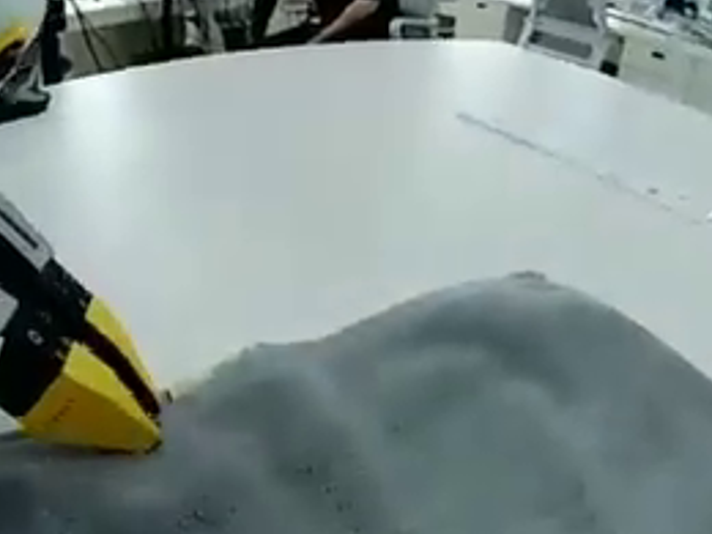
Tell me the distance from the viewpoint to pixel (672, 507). 17.7 cm
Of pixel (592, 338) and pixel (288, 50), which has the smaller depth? pixel (592, 338)
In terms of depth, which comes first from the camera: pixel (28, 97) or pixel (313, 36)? pixel (28, 97)
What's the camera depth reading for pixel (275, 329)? 26.5 cm
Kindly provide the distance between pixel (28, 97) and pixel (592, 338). 64.8 cm
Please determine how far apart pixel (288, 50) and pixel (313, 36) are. 142.0 cm
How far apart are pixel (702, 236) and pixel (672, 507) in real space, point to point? 30.8 cm
